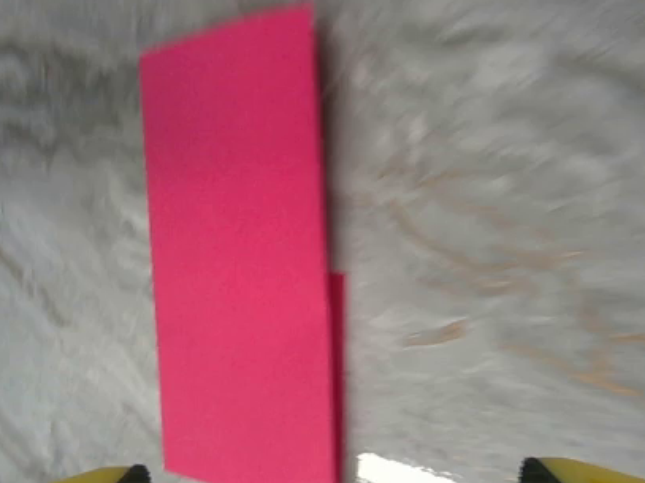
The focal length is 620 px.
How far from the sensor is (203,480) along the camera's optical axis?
26.7 cm

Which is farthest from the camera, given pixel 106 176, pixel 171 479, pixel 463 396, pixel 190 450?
pixel 106 176

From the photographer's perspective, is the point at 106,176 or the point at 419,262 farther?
the point at 106,176

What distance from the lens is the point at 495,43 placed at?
0.655 feet

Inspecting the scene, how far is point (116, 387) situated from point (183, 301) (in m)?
0.082

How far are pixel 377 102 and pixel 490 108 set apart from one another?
0.141 feet

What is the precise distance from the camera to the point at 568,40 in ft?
0.612

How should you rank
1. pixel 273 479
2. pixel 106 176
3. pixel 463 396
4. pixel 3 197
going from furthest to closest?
pixel 3 197 > pixel 106 176 > pixel 273 479 > pixel 463 396

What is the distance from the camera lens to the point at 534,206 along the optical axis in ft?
0.633

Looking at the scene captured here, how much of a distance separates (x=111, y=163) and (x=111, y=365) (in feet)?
0.341

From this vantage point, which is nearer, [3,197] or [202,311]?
[202,311]

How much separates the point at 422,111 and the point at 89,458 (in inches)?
10.14

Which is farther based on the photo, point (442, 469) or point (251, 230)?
point (251, 230)

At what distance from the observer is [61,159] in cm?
34.4

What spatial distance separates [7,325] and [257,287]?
0.220 meters

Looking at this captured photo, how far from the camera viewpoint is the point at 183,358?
0.271m

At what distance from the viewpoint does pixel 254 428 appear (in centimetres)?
25.0

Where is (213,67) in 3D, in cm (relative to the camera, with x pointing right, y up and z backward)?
(-4.4, 7.1, -25.4)

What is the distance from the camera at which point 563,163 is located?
18.8 centimetres

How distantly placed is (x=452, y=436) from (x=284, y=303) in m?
0.079

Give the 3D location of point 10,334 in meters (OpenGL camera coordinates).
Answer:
(-0.192, -0.058, -0.380)

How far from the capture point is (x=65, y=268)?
343 millimetres

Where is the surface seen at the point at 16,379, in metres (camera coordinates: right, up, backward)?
(-0.187, -0.085, -0.377)
